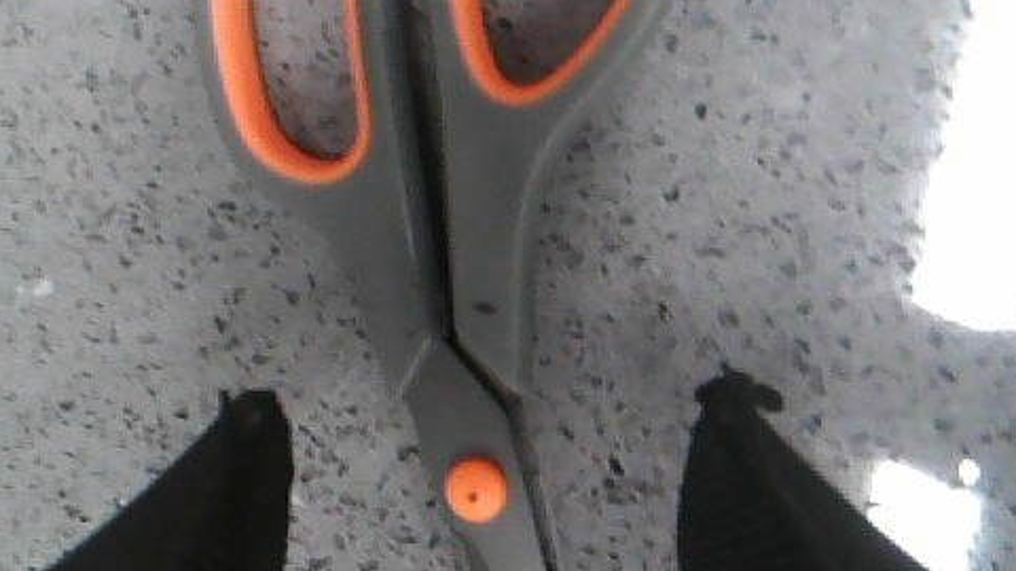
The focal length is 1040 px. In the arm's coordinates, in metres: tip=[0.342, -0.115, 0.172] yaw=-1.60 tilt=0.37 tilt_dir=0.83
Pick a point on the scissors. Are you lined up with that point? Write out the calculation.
Scissors: at (443, 290)
Spot straight below the gripper: (574, 342)
Gap right in the image: about -0.021 m
Gap up in the image: about 0.007 m
Image right, in the arm's axes = (cos(yaw), sin(yaw)) = (cos(-1.60), sin(-1.60)) = (-0.029, -1.000)
Image up, in the arm's axes = (-sin(yaw), cos(yaw)) = (1.000, -0.029)
Move = gap right * image right + gap up * image up = -0.021 * (-0.029, -1.000) + 0.007 * (1.000, -0.029) = (0.008, 0.021) m
New position = tip + move = (0.342, -0.115) + (0.008, 0.021) = (0.350, -0.094) m
Length of the move = sqrt(0.008^2 + 0.021^2) = 0.022 m
Lined up (within 0.02 m)? 0.022 >= 0.02, so no
